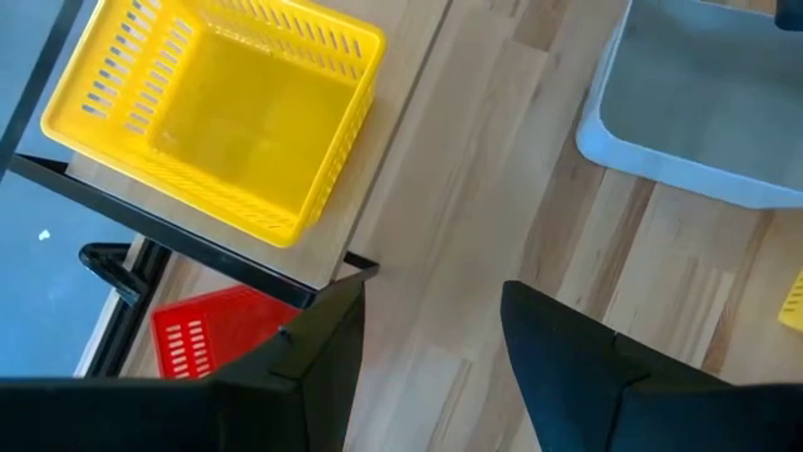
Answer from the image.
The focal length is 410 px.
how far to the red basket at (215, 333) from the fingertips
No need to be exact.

0.36 m

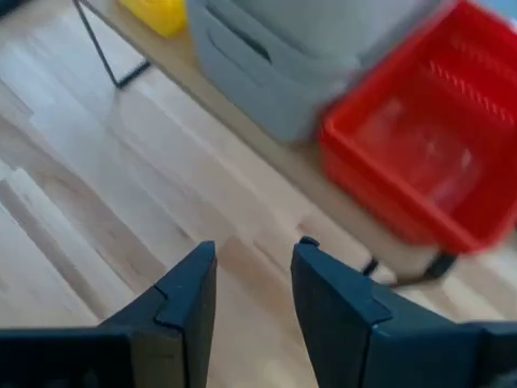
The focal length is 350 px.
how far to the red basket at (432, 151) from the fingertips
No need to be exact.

0.24 m

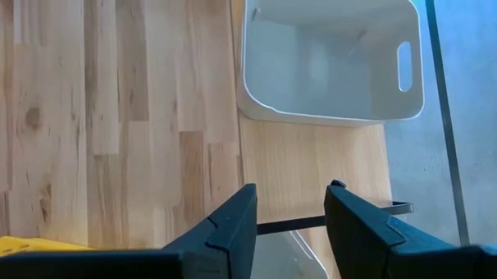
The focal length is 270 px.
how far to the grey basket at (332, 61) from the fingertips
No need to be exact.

0.28 m

